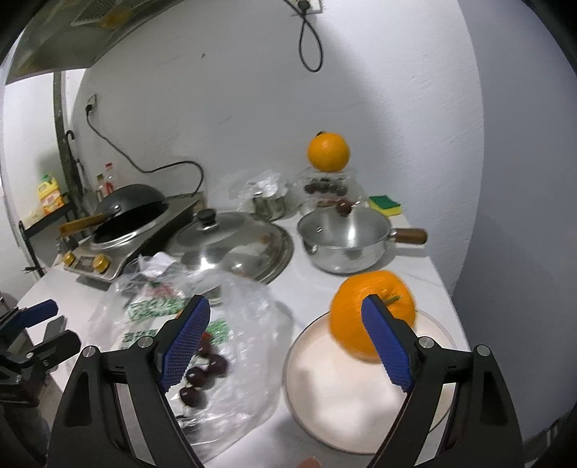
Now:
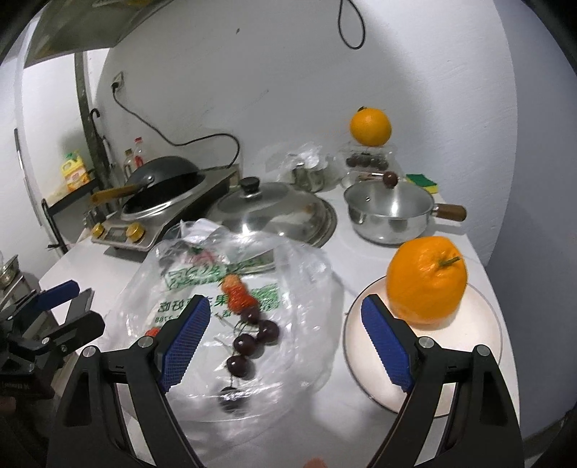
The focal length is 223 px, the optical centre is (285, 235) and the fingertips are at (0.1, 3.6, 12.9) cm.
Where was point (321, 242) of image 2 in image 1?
[276, 272]
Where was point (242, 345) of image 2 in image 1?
[193, 378]
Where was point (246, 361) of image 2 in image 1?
[197, 392]
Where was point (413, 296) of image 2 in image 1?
[354, 333]
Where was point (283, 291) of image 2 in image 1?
[229, 326]
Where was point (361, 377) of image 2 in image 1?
[297, 410]
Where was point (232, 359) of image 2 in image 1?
[184, 390]
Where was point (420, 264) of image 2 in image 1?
[359, 303]
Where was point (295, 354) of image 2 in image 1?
[237, 389]
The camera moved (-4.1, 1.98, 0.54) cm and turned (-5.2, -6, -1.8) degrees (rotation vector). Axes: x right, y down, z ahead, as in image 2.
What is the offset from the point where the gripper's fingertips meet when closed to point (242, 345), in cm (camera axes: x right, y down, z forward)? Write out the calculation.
In image 1: (193, 378)
Lens distortion: too large to triangulate
Depth by eye: about 21.6 cm
Right of the camera: about -4.6 cm
Down from the camera: about 11.9 cm
From the fingertips = (right, down, depth) - fingertips = (-4.6, 11.9, 21.6) - (0.1, 3.6, 12.9) = (-4.7, 8.3, 8.7) cm
Between the fingers? no
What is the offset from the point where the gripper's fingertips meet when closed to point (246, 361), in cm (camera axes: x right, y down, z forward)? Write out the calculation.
In image 1: (197, 392)
Lens distortion: too large to triangulate
Depth by eye: about 20.3 cm
Right of the camera: about -4.1 cm
Down from the camera: about 13.2 cm
From the fingertips = (right, down, depth) - fingertips = (-4.1, 13.2, 20.3) - (0.1, 3.6, 12.9) = (-4.2, 9.6, 7.4) cm
Between the fingers? no
